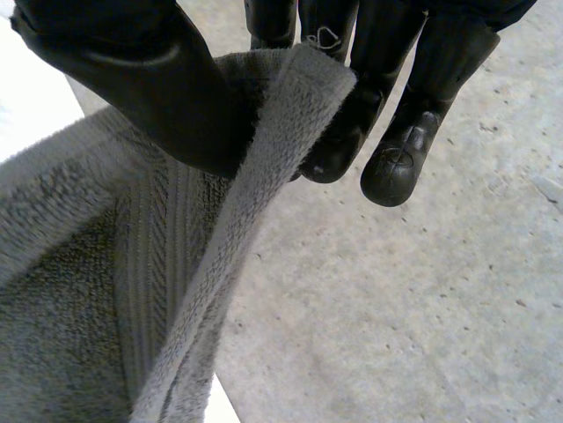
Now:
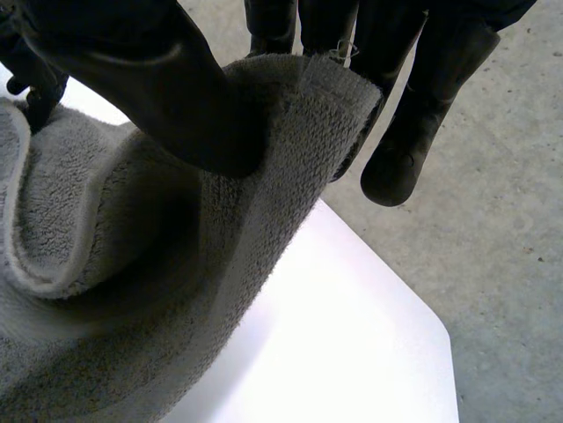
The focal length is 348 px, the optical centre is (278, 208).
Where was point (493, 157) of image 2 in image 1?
[442, 405]
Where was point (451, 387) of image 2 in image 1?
out of view
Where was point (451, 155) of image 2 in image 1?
[392, 386]
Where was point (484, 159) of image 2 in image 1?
[430, 404]
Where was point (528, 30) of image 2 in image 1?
[490, 266]
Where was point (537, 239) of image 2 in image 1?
out of view
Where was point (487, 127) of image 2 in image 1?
[438, 364]
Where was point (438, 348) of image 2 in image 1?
out of view
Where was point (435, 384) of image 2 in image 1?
out of view
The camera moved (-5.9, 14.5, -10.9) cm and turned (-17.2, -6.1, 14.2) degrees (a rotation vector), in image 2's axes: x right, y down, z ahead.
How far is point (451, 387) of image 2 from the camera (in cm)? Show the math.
Same point in image 1: out of view, so can't triangulate
Depth by eye ≈ 52.6 cm
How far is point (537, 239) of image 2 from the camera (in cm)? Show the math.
Same point in image 1: out of view, so can't triangulate
Depth by eye ≈ 60.1 cm
